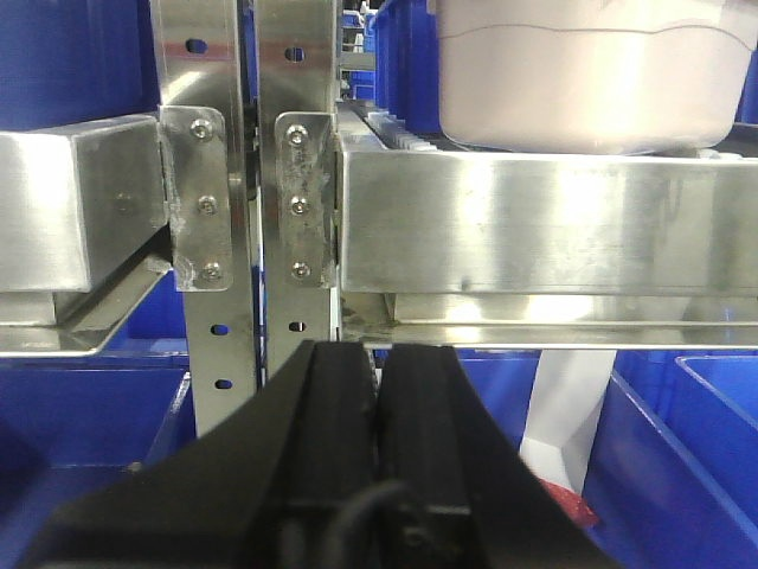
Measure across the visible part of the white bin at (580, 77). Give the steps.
Actual size ≈ 27.7 cm
Edge pixels: (441, 77), (744, 77)
Size in pixels = 744 - 441 = 303 px
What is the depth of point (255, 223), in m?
0.403
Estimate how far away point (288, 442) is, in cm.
7.7
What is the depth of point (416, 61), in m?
0.689
